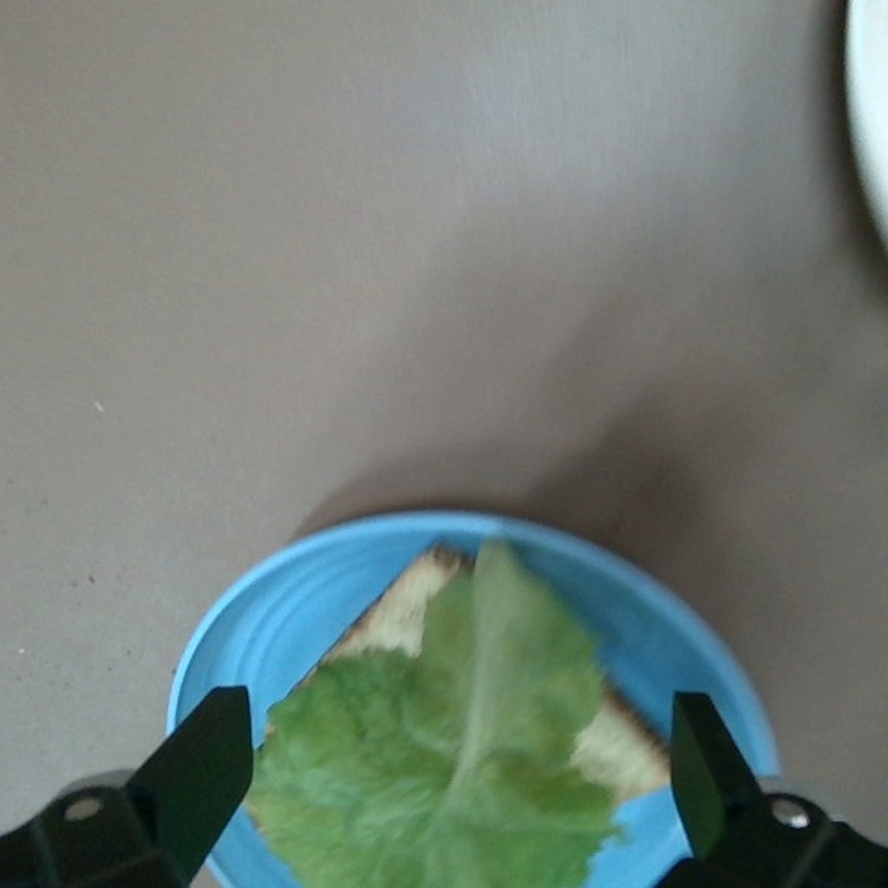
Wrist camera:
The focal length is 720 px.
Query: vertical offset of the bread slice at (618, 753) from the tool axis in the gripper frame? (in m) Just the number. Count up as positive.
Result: -0.048
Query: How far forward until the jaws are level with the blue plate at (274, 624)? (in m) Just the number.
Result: 0.071
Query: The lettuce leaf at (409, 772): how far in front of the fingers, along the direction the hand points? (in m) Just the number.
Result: 0.060
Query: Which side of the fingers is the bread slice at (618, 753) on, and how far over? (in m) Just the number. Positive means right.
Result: 0.045
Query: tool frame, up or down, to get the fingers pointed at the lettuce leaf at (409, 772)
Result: down
